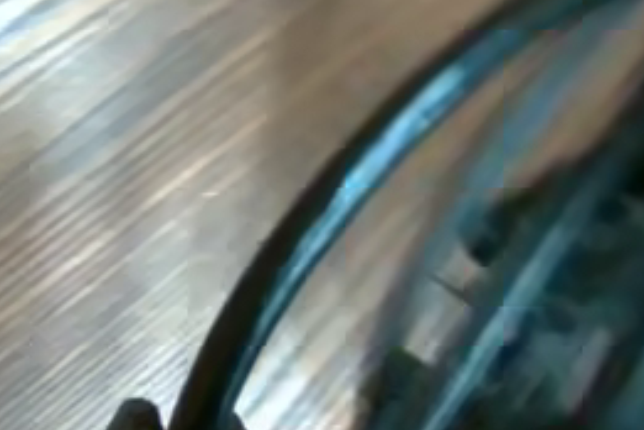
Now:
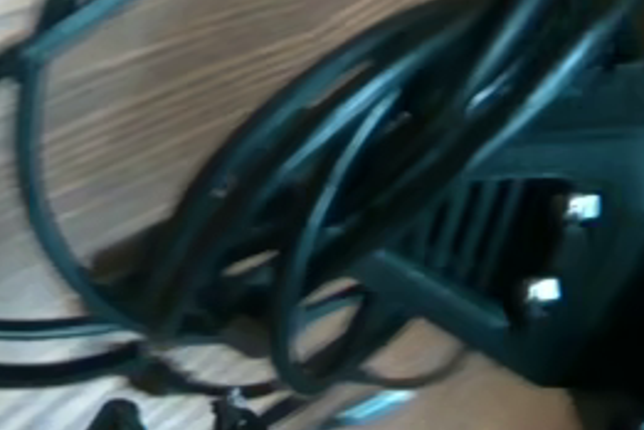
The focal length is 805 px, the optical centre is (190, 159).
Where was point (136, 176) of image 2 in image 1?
[279, 130]
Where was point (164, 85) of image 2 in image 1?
[286, 15]
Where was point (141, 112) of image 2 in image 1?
[267, 53]
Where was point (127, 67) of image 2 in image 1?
[238, 5]
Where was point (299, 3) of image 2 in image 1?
out of view
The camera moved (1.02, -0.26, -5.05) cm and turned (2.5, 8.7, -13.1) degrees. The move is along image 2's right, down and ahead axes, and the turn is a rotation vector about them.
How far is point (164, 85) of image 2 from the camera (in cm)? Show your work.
In image 1: (286, 15)
Lens distortion: small
Corrected for the turn = (286, 15) rotated by (-2.5, -8.7, 13.1) degrees = (190, 63)
Shift in x = 190 - 164 = 26 px
Pixels from centre = 190 - 190 = 0 px
Depth = (focal length × move right - pixels from centre × move ahead) / shift = (805 × 1.02 - 0 × (-5.05)) / 26 = (821.1 - 0) / 26 = 821.1 / 26 = 31.6 cm
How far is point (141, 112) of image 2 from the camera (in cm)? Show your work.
In image 1: (267, 53)
Lens distortion: small
Corrected for the turn = (267, 53) rotated by (-2.5, -8.7, 13.1) degrees = (163, 95)
Shift in x = 163 - 141 = 22 px
Pixels from centre = 163 - 190 = -27 px
Depth = (focal length × move right - pixels from centre × move ahead) / shift = (805 × 1.02 - (-27) × (-5.05)) / 22 = (821.1 - 136.35) / 22 = 684.75 / 22 = 31.1 cm
